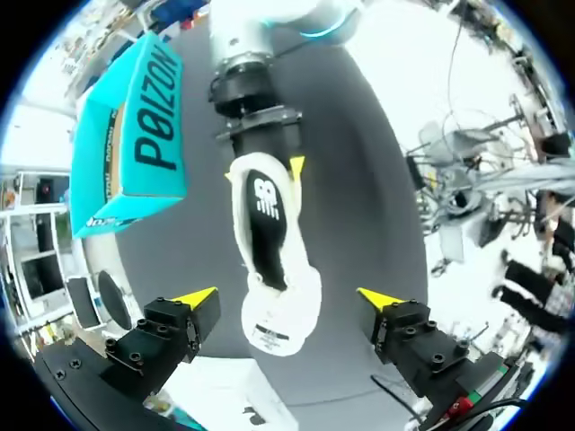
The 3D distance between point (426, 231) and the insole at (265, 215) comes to ninety-nine centimetres.
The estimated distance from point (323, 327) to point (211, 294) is twenty-nine centimetres.
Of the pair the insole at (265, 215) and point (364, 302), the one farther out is the insole at (265, 215).
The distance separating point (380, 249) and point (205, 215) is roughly thirty-one centimetres.
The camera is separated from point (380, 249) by twenty-nine centimetres.
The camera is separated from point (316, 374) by thirty-two centimetres.
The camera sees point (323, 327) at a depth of thirty-one centimetres.
